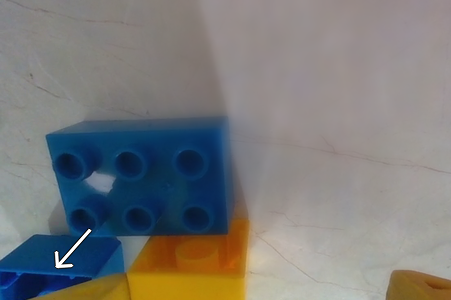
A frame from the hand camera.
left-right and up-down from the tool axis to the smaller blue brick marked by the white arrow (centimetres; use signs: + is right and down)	(-6, 0)
